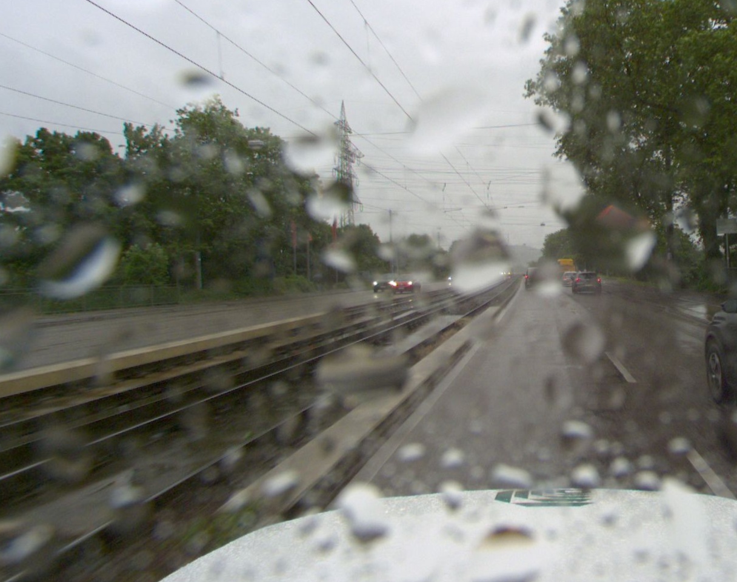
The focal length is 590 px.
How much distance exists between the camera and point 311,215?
1883 inches

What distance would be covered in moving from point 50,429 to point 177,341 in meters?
8.72

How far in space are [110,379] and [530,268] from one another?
117ft

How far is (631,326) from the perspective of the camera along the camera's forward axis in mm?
14115

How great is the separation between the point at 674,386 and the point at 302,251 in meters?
64.4

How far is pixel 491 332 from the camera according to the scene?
14.4m

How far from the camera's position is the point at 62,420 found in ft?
27.0

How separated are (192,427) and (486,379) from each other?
3618 millimetres

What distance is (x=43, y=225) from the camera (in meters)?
38.6

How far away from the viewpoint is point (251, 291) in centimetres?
4813

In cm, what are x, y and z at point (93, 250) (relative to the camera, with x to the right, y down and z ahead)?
(-1564, -253, 4178)

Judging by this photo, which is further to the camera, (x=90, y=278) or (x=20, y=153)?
(x=20, y=153)

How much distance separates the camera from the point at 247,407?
8660 mm

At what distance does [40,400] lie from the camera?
10052 millimetres

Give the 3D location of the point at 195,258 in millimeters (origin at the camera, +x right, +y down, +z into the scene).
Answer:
(-10775, -2245, 44525)

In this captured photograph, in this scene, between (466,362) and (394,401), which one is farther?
(466,362)

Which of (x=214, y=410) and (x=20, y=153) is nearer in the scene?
(x=214, y=410)

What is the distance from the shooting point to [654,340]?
11.2 m

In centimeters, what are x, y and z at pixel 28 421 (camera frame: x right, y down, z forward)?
(-352, 140, 788)

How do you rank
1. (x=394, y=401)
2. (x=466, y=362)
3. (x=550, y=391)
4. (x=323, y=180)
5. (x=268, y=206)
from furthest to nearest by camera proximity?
(x=323, y=180) → (x=268, y=206) → (x=466, y=362) → (x=550, y=391) → (x=394, y=401)

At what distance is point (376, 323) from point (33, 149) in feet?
102

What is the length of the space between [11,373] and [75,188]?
31.8 metres

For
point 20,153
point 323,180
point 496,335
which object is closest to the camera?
point 496,335
